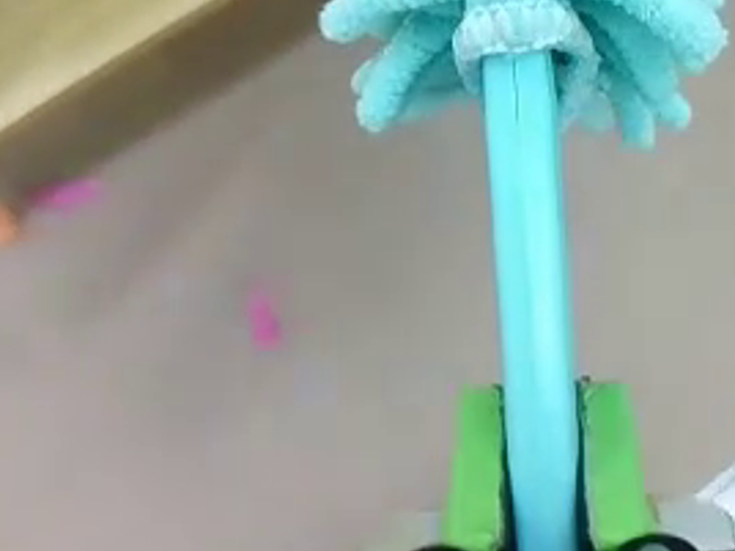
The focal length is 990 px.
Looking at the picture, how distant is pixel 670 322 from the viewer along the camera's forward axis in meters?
0.66

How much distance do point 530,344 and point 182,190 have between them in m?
0.56

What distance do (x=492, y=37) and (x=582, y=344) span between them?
1.806 feet

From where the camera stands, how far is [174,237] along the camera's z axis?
65.8cm

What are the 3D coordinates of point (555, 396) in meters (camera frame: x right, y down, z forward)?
(0.025, 0.016, 0.131)

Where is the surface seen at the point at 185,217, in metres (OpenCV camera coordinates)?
(-0.122, -0.037, 0.660)

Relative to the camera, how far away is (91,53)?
508 mm

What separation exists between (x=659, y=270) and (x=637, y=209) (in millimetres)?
45

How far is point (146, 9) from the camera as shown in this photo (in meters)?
0.51

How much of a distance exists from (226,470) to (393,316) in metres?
0.15

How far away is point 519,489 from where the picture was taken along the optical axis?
0.432 feet

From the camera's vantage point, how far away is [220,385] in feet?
2.11

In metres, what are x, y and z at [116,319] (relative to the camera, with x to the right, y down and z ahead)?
(-0.166, 0.031, 0.648)

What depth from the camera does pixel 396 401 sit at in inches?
25.43

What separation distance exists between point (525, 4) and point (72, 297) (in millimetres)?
572

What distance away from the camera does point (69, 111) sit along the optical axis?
66.9 cm

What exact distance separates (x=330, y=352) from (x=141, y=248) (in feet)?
0.47

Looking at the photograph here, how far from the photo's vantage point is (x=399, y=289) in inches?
25.85
